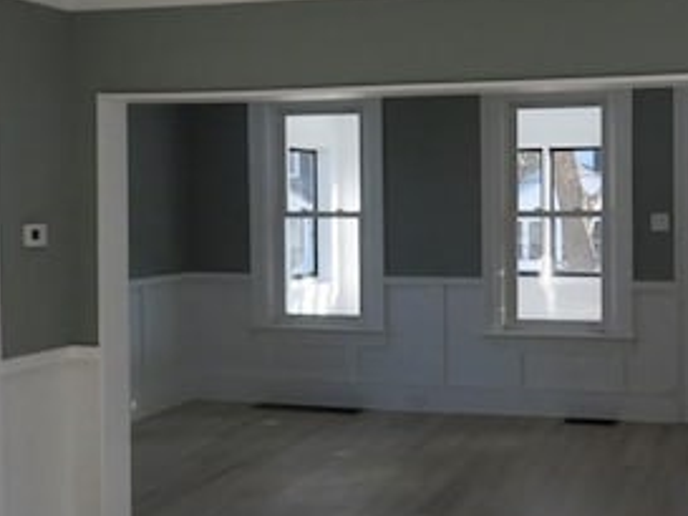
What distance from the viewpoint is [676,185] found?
703cm

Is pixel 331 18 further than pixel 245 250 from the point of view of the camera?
No

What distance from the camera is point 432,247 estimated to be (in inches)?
303

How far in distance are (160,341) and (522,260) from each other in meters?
2.76

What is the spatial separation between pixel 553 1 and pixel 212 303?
5150 millimetres

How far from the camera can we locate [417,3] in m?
3.77

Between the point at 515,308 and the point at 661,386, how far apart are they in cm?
114

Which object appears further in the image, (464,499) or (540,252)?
(540,252)

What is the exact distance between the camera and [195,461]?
6.47m

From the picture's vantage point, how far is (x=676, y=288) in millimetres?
7035

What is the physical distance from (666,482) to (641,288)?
5.72ft

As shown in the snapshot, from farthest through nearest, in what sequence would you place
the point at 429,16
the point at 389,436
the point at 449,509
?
the point at 389,436
the point at 449,509
the point at 429,16

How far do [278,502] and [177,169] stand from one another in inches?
133

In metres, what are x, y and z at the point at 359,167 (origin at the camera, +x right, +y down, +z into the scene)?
(0.12, -0.67, 7.90)

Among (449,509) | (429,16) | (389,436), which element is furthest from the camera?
(389,436)

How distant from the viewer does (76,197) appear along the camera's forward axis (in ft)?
14.0

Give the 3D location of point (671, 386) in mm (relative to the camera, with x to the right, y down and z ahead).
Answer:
(2202, 862, 7089)

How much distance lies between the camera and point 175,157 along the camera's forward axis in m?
8.19

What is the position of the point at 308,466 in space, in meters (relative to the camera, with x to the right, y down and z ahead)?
(-0.20, 1.21, 6.30)

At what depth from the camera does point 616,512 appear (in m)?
5.24

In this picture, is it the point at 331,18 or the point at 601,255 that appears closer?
the point at 331,18

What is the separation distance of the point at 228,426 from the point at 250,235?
150 cm

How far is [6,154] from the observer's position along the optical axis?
3.95m
